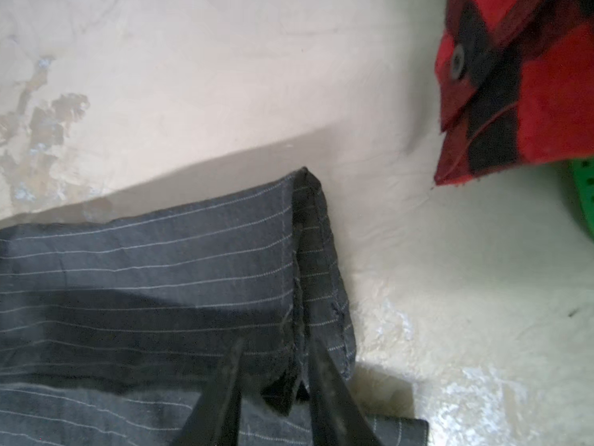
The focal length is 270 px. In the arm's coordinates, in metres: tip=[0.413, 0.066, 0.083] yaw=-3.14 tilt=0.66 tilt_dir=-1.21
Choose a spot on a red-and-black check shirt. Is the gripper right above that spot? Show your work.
Red-and-black check shirt: at (550, 63)
Going straight down, the gripper lands at: (299, 321)
Gap right in the image ≈ 0.083 m
Gap up in the image ≈ 0.084 m
Image right, in the arm's axes = (cos(yaw), sin(yaw)) = (cos(-3.14), sin(-3.14)) = (-1.000, -0.002)
Image up, in the arm's axes = (-sin(yaw), cos(yaw)) = (0.002, -1.000)
Move = gap right · image right + gap up · image up = 0.083 · (-1.000, -0.002) + 0.084 · (0.002, -1.000) = (-0.083, -0.084) m
New position = tip + move = (0.413, 0.066) + (-0.083, -0.084) = (0.330, -0.018) m
Length of the move = √((-0.083)² + (-0.084)²) = 0.118 m
Lined up (within 0.02 m)? 0.118 ≥ 0.02, so no
